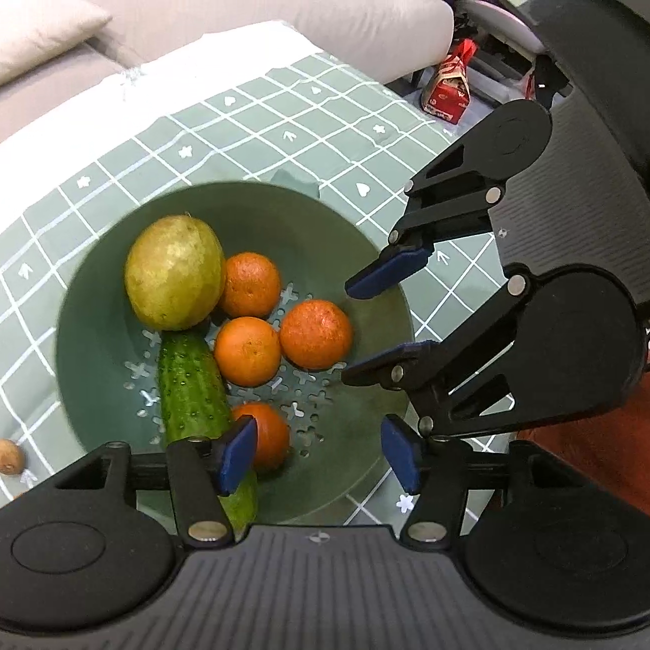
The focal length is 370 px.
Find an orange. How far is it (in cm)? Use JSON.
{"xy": [246, 344], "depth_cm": 22.5}
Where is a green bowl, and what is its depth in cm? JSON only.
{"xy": [107, 353], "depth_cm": 20.2}
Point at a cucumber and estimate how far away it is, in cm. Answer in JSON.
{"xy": [196, 407], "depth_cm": 17.5}
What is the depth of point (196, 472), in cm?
8.3
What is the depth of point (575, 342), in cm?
8.6
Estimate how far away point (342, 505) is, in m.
0.228
